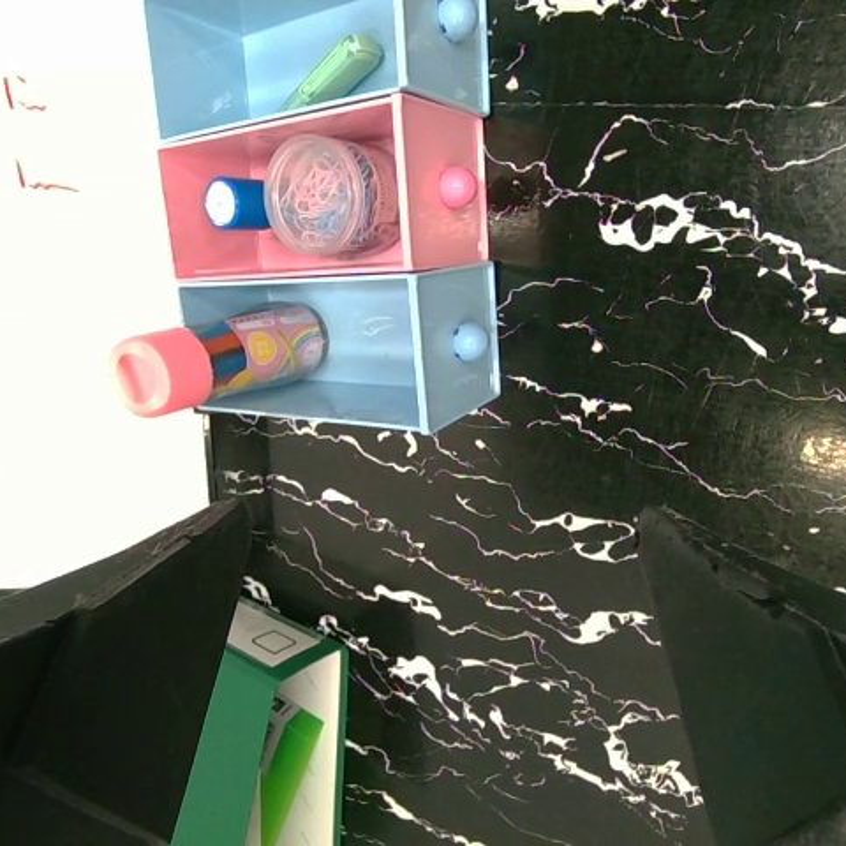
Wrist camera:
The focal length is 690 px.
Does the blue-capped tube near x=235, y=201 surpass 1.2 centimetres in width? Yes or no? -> yes
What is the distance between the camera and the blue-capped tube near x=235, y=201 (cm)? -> about 35.9 centimetres
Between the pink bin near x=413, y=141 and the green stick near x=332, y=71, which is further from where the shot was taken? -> the green stick
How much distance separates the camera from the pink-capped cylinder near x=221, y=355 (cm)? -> about 35.9 centimetres
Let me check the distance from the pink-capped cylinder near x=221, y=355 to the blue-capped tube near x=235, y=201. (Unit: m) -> about 0.081 metres
